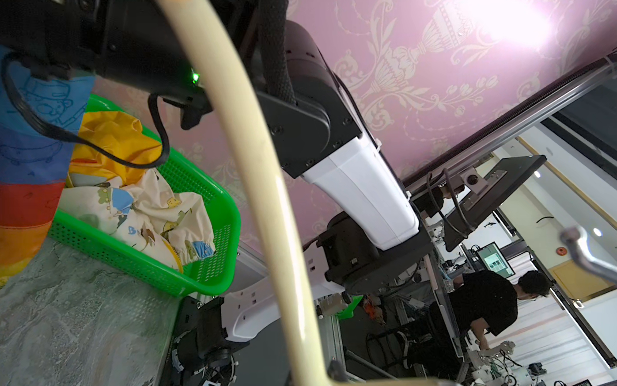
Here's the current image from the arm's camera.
Input: Is the separation between the spot at pixel (52, 3) and the camera under 0.09 m?
A) Yes
B) No
Output: B)
Input: How far is the spot at pixel (368, 30) to the spot at pixel (52, 3)?
A) 0.281 m
B) 0.513 m
Output: B)
Input: distance from camera to the spot at pixel (466, 126)?
A) 0.668 m
B) 3.144 m
C) 1.449 m
D) 6.823 m
Output: A)
Input: Depth reading at the spot at pixel (42, 343)?
A) 0.391 m
B) 0.816 m
Output: A)
Input: Can you tell how far the spot at pixel (83, 348) is from the camera?
A) 0.891 m
B) 1.882 m
C) 0.200 m
D) 0.422 m
Output: D)
